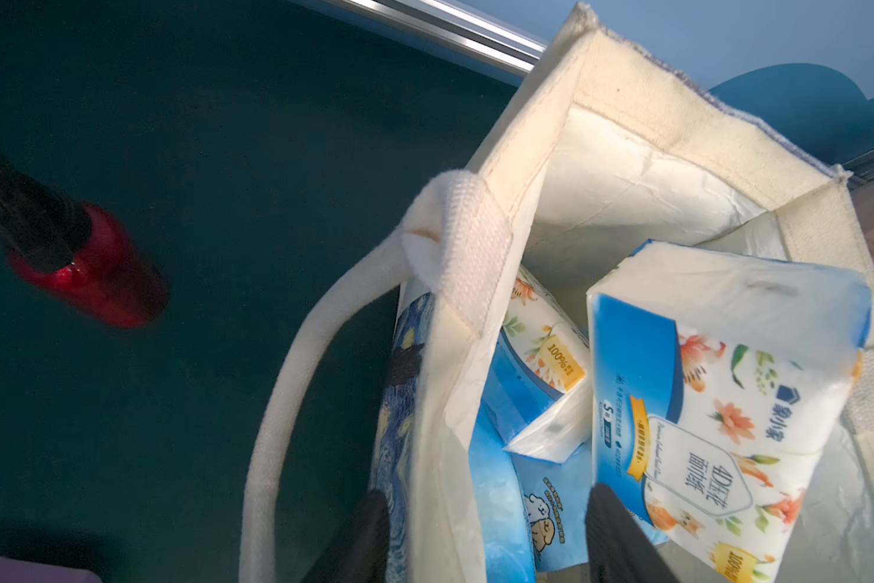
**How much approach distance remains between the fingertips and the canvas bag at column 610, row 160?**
4.8 inches

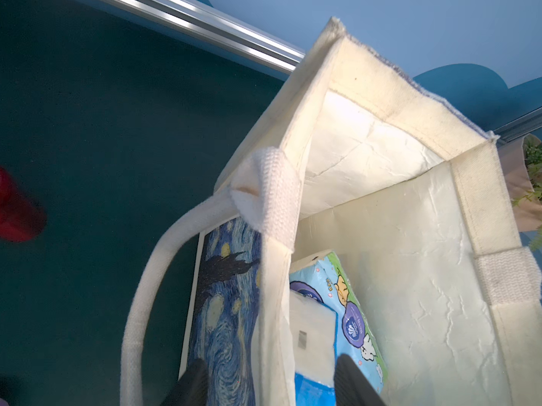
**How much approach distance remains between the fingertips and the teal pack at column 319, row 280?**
5.0 inches

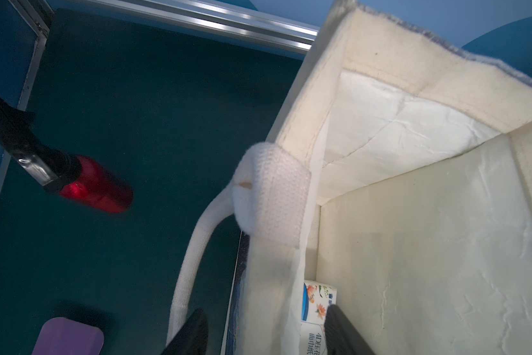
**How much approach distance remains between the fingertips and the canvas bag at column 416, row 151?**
4.1 inches

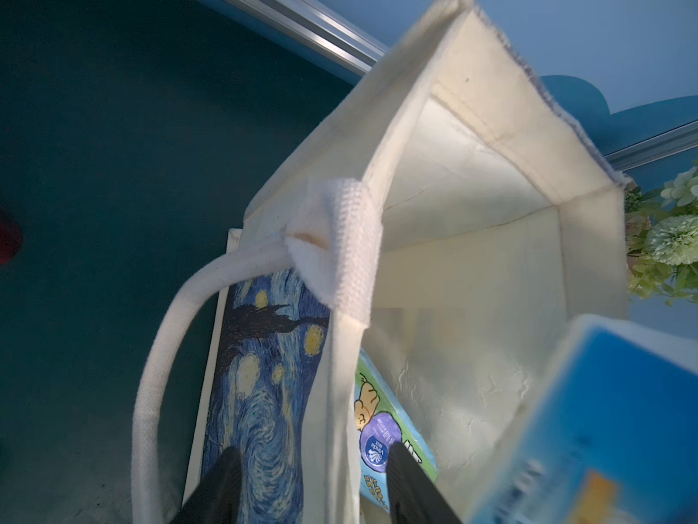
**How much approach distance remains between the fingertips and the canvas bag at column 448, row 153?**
3.7 inches

